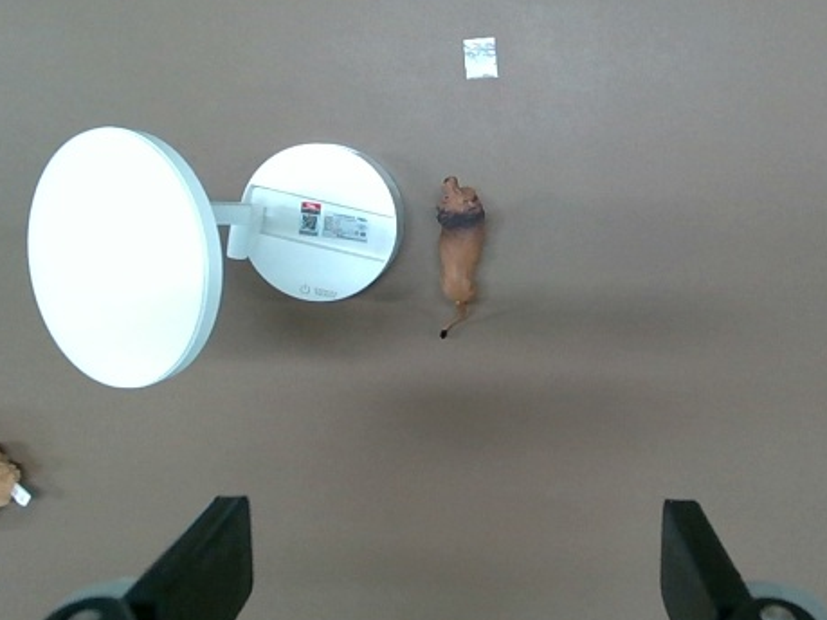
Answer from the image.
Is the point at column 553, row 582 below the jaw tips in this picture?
yes
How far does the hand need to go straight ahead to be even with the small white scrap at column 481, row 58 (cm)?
around 38.4 centimeters
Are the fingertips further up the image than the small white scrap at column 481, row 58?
no
